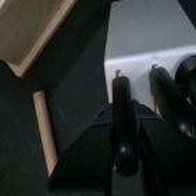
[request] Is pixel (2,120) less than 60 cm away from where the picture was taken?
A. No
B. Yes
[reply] B
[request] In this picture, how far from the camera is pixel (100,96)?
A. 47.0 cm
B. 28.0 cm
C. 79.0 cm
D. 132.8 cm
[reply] B
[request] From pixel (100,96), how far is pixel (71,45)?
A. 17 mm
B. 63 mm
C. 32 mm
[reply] B
